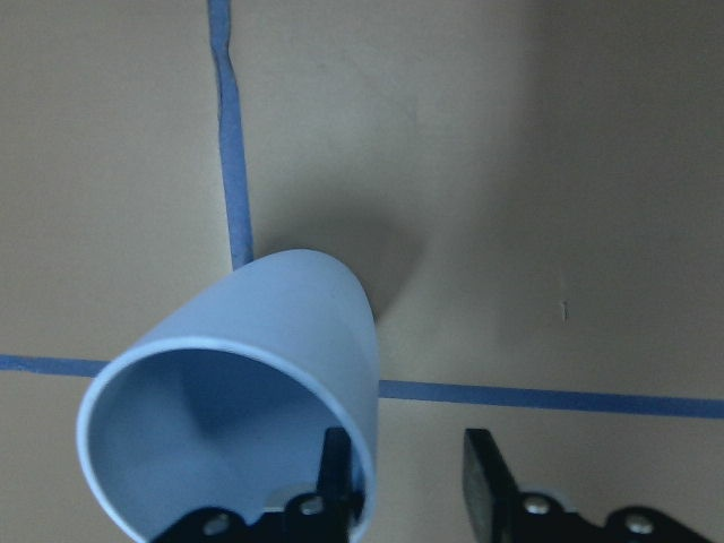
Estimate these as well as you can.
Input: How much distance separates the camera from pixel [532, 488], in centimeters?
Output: 25.9 cm
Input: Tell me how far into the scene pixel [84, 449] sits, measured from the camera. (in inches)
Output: 5.5 in
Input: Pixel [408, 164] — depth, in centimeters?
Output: 20.8 cm
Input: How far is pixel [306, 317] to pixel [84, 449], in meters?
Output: 0.069 m
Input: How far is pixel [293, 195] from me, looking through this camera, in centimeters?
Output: 21.7 cm
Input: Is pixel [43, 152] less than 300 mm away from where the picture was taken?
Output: yes
